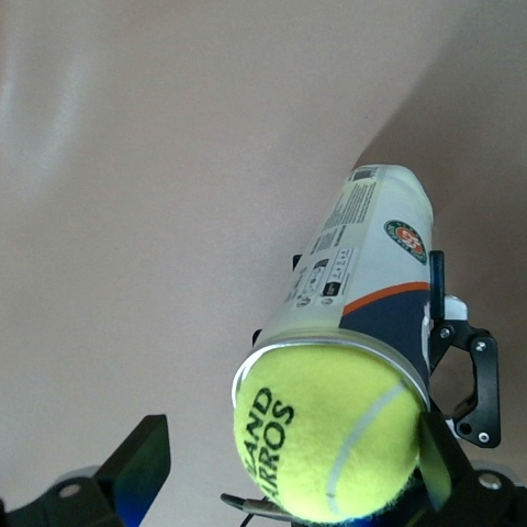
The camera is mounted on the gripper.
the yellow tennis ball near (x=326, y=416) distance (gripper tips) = 3.9 centimeters
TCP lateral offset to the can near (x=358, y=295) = 2.4 centimeters to the right
